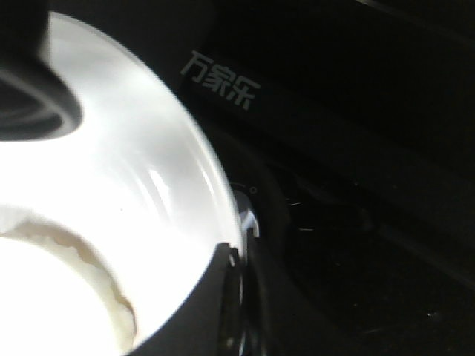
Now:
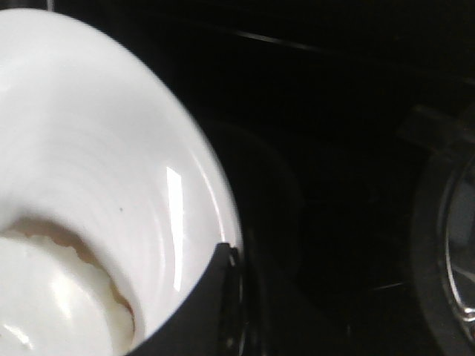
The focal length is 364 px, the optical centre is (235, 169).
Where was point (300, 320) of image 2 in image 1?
on the gripper
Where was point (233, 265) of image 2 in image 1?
on the gripper
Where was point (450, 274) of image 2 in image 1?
out of view
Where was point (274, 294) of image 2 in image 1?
on the gripper
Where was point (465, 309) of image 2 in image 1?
out of view
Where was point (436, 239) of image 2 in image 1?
out of view
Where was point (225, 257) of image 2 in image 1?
on the gripper
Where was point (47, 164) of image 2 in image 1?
out of view
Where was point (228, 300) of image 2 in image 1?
on the gripper
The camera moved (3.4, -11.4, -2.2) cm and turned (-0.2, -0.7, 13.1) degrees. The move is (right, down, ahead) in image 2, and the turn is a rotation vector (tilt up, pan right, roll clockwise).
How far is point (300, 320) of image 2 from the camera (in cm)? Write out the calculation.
In image 1: it moves with the camera, so can't triangulate
Depth ≈ 7.2 cm
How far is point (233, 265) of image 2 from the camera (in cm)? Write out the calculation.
In image 1: it moves with the camera, so can't triangulate
Depth ≈ 9.6 cm
